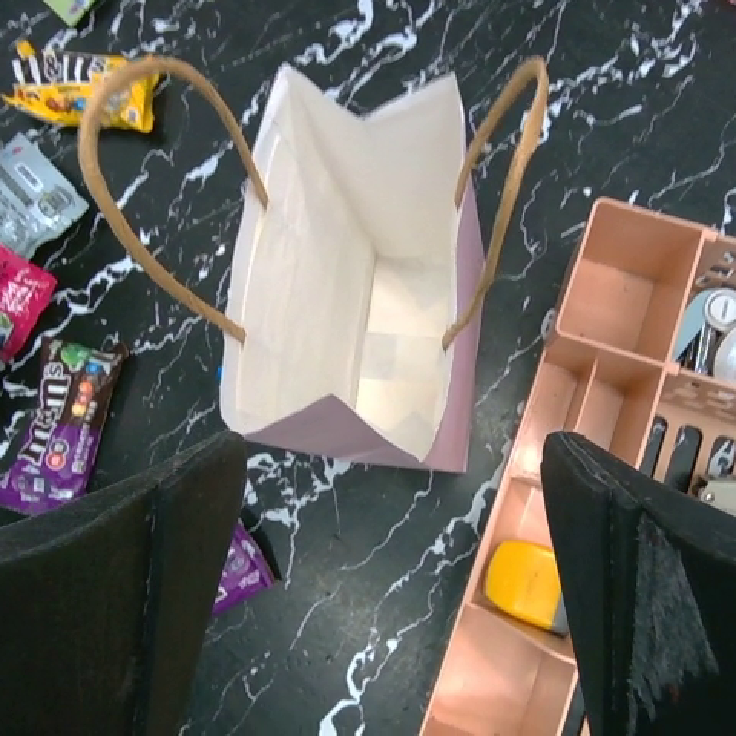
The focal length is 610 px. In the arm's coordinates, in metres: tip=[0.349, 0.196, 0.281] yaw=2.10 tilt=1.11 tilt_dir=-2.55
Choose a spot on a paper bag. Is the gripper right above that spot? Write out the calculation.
Paper bag: pixel (362, 275)
Going straight down, the gripper lands at: (446, 485)
Offset right in the picture: about -0.052 m
Offset up in the picture: about 0.135 m
Picture right, in the arm's axes = (cos(yaw), sin(yaw)) = (cos(2.10), sin(2.10)) = (-0.505, 0.863)
Picture up, in the arm's axes = (-sin(yaw), cos(yaw)) = (-0.863, -0.505)
Move = offset right * picture right + offset up * picture up = -0.052 * (-0.505, 0.863) + 0.135 * (-0.863, -0.505) = (-0.090, -0.113) m
Target = tip + move = (0.349, 0.196) + (-0.090, -0.113) = (0.259, 0.083) m
Length of the move = sqrt((-0.090)^2 + (-0.113)^2) = 0.144 m
Lined up (within 0.02 m)? 0.144 >= 0.02, so no
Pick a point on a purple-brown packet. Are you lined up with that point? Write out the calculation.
Purple-brown packet: pixel (49, 474)
Going straight down, the gripper lands at: (446, 485)
Offset right in the picture: about -0.268 m
Offset up in the picture: about 0.006 m
Picture right, in the arm's axes = (cos(yaw), sin(yaw)) = (cos(2.10), sin(2.10)) = (-0.505, 0.863)
Picture up, in the arm's axes = (-sin(yaw), cos(yaw)) = (-0.863, -0.505)
Move = offset right * picture right + offset up * picture up = -0.268 * (-0.505, 0.863) + 0.006 * (-0.863, -0.505) = (0.130, -0.234) m
Target = tip + move = (0.349, 0.196) + (0.130, -0.234) = (0.479, -0.038) m
Length of the move = sqrt(0.130^2 + (-0.234)^2) = 0.268 m
Lined up (within 0.02 m)? 0.268 >= 0.02, so no
